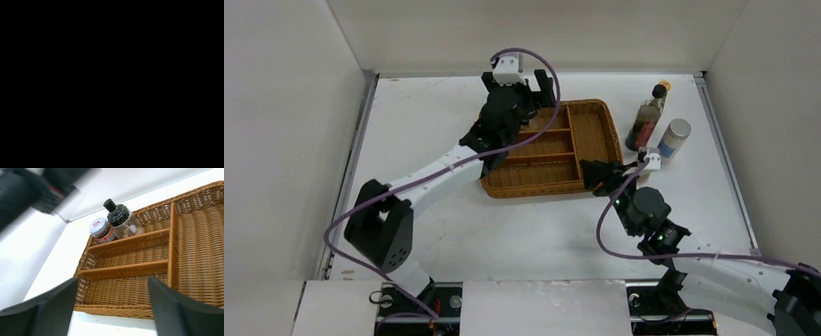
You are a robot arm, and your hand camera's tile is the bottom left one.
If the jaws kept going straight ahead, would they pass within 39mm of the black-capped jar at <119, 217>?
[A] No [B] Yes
[A]
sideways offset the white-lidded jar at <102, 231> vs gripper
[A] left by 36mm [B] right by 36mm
[A]
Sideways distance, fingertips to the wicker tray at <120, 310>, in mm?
right by 11mm
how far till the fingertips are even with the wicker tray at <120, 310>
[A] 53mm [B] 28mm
[B]
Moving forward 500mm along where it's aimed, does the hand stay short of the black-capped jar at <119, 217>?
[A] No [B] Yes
[A]
